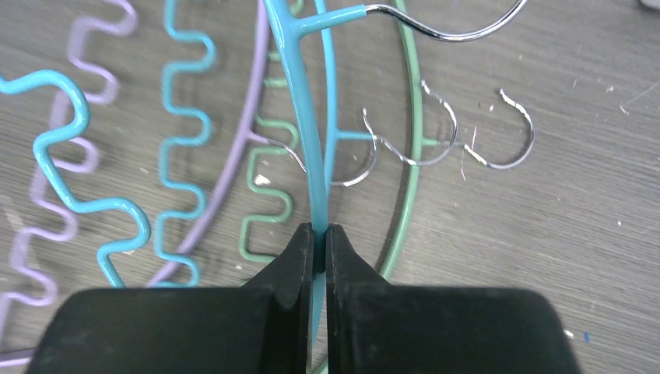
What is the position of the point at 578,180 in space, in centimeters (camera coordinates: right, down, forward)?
(18.2, -0.8, 24.0)

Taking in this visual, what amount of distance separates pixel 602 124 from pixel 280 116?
231mm

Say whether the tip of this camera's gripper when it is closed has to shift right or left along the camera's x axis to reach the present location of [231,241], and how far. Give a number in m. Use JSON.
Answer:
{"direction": "left", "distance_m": 0.064}

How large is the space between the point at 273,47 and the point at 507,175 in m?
0.190

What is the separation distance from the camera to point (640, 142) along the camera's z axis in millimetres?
240

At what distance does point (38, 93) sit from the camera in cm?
23.4

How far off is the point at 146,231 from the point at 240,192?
69 mm

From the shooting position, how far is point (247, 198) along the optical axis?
0.779ft

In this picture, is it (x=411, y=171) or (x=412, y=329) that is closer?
(x=412, y=329)

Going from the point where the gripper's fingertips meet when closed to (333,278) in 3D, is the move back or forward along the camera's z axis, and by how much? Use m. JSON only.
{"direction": "back", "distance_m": 0.064}

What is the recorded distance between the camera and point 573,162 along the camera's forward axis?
0.788 ft

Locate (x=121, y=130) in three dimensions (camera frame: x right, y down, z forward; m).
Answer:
(-0.144, -0.043, 0.236)

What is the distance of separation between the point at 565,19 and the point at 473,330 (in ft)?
0.959

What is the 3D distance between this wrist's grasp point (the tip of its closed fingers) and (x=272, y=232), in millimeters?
96

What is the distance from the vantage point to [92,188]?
0.775ft

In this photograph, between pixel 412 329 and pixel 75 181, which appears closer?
pixel 412 329

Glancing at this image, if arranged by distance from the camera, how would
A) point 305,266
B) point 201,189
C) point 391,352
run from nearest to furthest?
point 391,352 < point 305,266 < point 201,189

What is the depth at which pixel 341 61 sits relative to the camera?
23.6 cm

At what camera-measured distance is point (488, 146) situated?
239mm

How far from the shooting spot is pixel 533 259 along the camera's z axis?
241 mm

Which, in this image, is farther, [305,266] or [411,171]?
[411,171]

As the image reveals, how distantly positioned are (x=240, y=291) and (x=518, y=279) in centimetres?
26.0

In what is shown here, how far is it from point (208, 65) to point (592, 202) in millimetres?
288

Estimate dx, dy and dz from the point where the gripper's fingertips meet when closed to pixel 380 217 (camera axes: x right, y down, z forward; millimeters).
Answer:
(42, 1, 90)

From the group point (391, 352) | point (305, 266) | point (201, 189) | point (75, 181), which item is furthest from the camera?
point (75, 181)

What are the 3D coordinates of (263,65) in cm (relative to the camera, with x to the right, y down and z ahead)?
(-4.2, -8.5, 22.8)

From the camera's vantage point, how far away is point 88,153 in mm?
235
